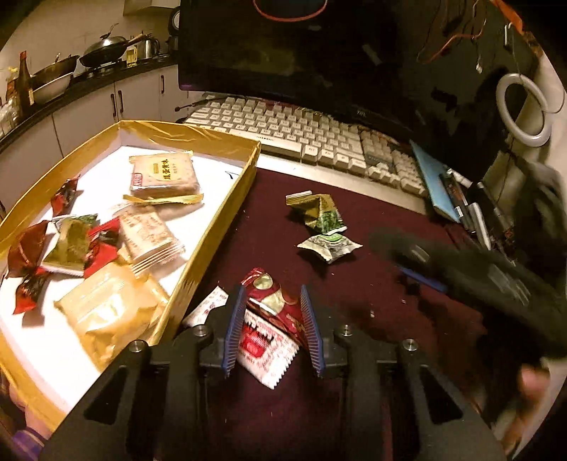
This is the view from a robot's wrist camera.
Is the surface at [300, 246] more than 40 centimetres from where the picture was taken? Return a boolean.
False
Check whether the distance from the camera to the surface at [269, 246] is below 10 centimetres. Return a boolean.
False
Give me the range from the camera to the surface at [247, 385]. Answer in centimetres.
11.5 centimetres.
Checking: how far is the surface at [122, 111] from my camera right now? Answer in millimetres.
812 millimetres.
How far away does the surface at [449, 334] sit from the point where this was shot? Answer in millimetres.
157 millimetres.
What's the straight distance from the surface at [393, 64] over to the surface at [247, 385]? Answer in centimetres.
46.9 centimetres.
